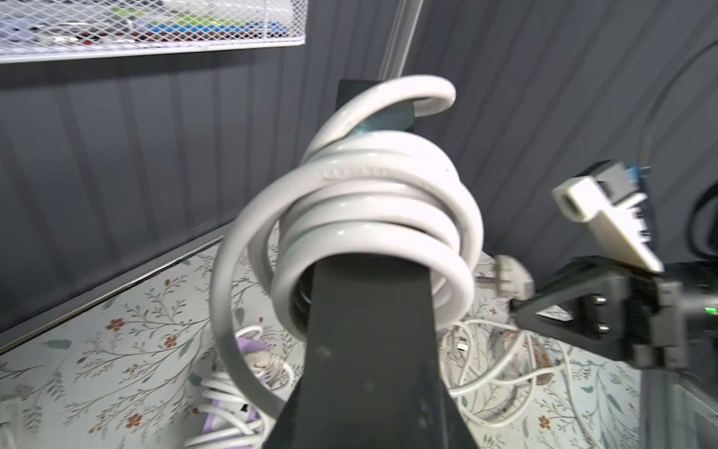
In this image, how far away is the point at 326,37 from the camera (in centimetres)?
55.1

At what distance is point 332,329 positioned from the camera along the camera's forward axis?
7.5 cm

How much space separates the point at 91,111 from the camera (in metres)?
0.359

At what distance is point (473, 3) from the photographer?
58.7 centimetres

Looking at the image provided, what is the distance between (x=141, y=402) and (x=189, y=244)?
0.235 meters

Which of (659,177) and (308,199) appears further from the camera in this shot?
(659,177)

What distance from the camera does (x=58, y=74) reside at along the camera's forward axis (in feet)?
1.052

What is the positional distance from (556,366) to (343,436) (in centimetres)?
59.9

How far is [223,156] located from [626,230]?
529mm

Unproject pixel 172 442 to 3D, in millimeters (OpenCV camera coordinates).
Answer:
(-208, 226, 378)

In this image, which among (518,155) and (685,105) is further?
(518,155)

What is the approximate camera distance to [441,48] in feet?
2.155

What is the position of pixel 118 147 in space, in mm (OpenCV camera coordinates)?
(-297, -90, 403)

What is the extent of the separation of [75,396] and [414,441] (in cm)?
48.3

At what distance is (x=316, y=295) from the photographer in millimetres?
81

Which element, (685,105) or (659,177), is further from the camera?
(659,177)

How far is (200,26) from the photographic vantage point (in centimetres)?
29.3
